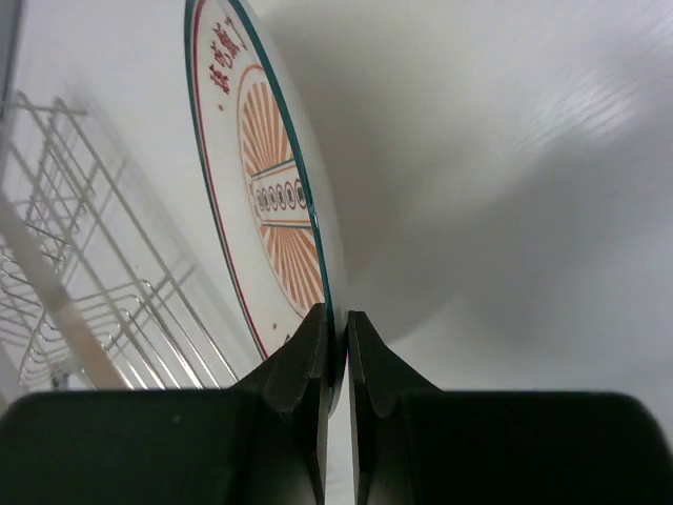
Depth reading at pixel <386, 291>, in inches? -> 9.3
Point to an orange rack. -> can't see any orange rack
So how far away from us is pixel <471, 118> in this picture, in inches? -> 7.1
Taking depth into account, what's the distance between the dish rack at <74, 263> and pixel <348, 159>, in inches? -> 15.5
